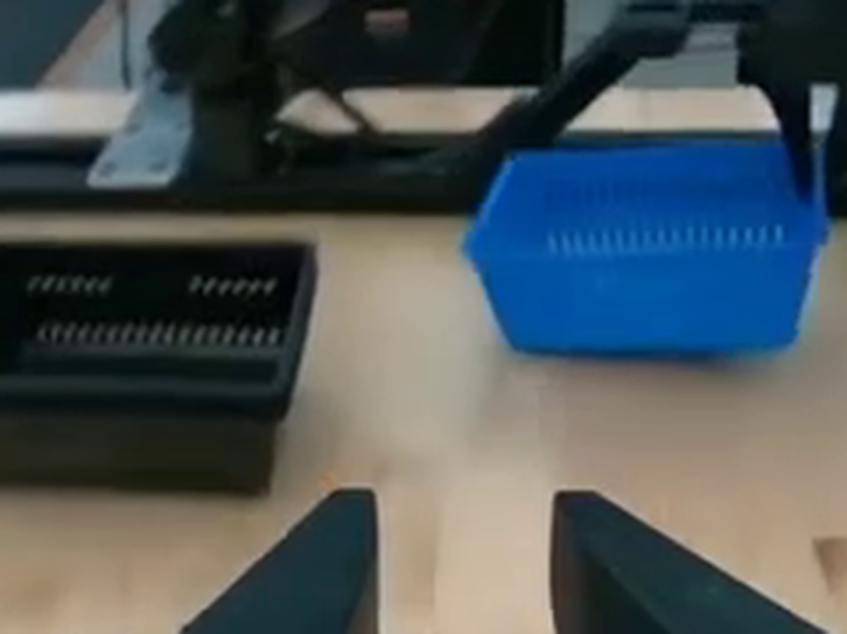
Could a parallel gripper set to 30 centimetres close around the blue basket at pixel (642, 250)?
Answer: Yes
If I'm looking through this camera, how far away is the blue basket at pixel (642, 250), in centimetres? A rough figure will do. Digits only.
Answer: 48
